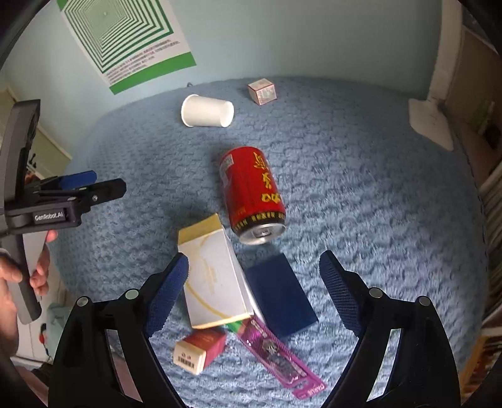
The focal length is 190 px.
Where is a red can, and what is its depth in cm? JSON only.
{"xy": [253, 193], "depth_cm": 20.7}
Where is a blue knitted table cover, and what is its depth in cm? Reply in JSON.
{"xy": [360, 194], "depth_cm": 24.4}
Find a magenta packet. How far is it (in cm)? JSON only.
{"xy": [277, 358], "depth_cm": 16.2}
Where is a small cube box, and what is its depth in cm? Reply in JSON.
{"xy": [262, 90], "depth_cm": 35.1}
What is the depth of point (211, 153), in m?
0.340
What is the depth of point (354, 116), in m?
0.313
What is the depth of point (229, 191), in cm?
22.4
